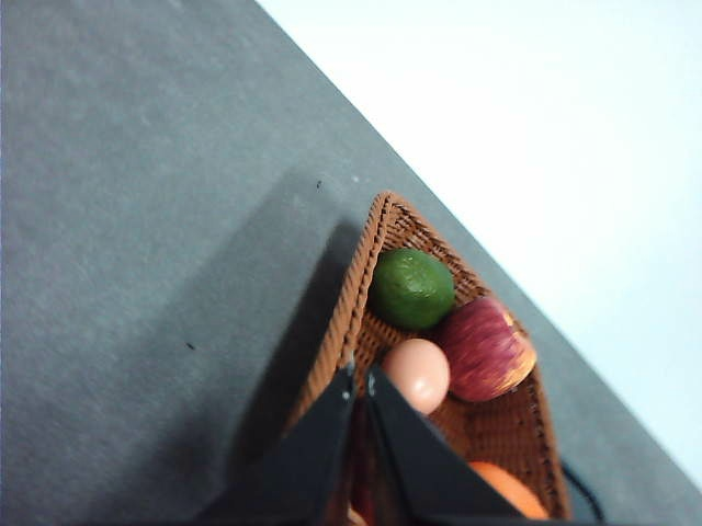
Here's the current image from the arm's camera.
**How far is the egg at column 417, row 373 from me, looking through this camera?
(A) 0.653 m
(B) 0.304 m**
B

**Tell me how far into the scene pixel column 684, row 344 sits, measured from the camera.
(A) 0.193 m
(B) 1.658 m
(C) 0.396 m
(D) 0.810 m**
D

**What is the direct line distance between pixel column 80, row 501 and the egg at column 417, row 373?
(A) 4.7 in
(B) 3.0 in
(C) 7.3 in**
C

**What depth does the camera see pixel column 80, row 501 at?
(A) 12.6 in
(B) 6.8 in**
B

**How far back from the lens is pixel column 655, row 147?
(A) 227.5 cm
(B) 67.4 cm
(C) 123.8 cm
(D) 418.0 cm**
B

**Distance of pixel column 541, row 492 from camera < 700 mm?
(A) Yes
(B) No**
A

